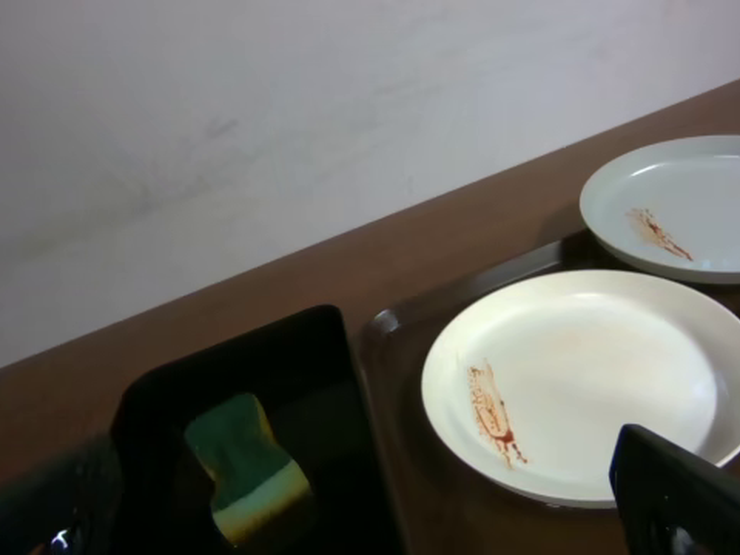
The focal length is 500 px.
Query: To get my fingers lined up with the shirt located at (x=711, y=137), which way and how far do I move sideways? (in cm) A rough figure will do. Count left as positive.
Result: Shirt not visible.
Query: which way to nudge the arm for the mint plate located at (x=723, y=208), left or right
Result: right
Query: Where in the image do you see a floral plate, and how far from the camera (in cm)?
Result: No floral plate in this image.
